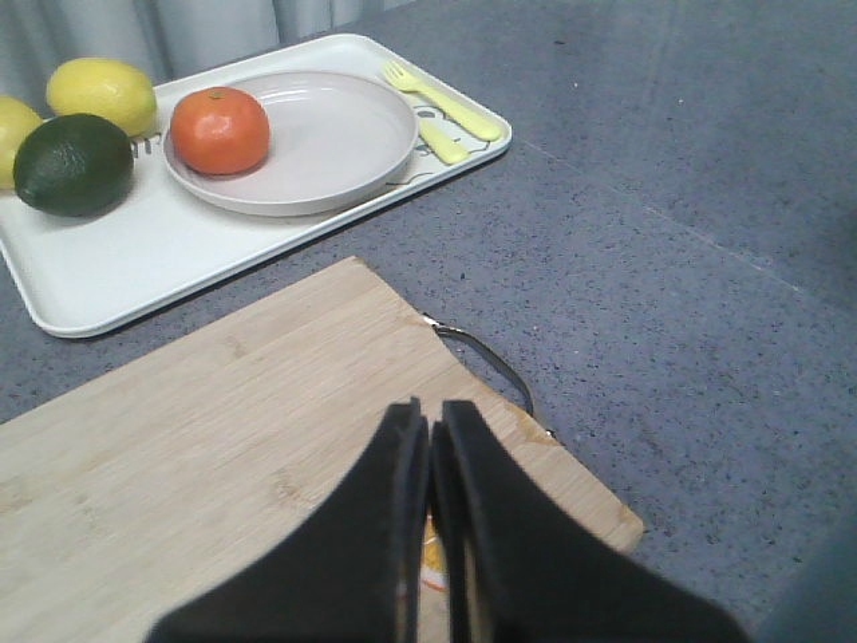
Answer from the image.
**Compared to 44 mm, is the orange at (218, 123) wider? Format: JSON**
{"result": true}

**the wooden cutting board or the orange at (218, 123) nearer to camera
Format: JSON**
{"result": "wooden cutting board"}

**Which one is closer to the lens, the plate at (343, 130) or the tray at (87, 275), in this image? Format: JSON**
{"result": "tray"}

